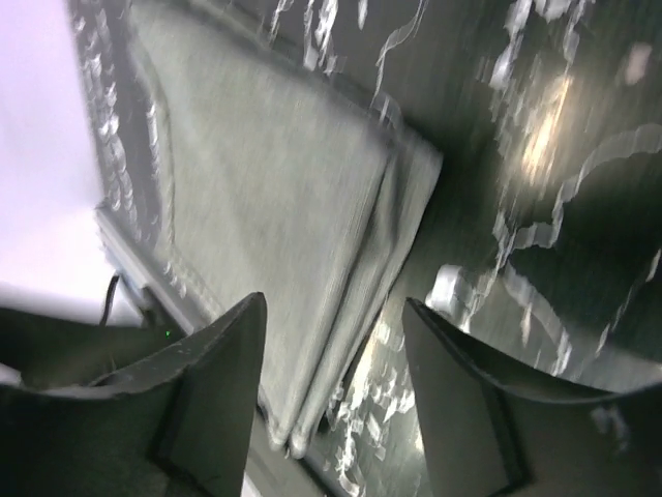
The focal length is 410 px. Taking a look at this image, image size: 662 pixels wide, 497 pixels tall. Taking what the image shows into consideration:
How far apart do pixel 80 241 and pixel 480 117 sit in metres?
0.694

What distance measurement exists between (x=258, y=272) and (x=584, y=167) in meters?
0.220

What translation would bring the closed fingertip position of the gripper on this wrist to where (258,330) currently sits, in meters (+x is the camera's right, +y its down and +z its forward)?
(-0.024, 0.007, -0.013)

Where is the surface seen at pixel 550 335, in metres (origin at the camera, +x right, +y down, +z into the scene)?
(0.077, 0.030, 0.143)

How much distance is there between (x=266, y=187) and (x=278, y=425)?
17.4 cm

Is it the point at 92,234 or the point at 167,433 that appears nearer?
the point at 167,433

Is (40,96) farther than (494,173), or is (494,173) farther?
(40,96)

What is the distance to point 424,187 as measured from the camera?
16.1 centimetres

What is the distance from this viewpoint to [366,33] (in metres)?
0.164

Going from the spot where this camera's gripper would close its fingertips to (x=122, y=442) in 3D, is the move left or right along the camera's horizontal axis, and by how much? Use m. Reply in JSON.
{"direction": "left", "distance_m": 0.026}

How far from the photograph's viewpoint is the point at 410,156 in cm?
16.5

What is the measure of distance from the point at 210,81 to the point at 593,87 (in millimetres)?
227

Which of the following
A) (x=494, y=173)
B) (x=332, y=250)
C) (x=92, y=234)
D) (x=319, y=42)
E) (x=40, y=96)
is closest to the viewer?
(x=494, y=173)

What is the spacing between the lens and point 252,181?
0.862ft

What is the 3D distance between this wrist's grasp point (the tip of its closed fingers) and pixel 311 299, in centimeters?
10.0

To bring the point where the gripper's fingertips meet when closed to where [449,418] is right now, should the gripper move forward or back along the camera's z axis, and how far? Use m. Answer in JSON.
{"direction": "back", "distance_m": 0.062}

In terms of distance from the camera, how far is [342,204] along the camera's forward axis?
20.1cm

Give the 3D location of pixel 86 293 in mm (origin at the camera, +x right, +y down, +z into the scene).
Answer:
(-437, 71, 706)

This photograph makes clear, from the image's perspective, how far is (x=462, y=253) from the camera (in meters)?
0.161

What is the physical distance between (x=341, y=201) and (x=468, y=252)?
70 millimetres

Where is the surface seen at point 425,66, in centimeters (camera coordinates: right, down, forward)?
(3.3, -6.9, 14.9)

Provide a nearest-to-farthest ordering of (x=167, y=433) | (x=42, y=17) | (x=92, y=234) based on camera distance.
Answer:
(x=167, y=433), (x=42, y=17), (x=92, y=234)

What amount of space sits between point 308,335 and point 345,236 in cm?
8.4

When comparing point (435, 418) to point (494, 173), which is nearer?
point (435, 418)

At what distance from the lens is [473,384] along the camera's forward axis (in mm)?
72

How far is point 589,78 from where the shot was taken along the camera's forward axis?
0.371ft

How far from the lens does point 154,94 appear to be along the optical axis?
33.9 cm
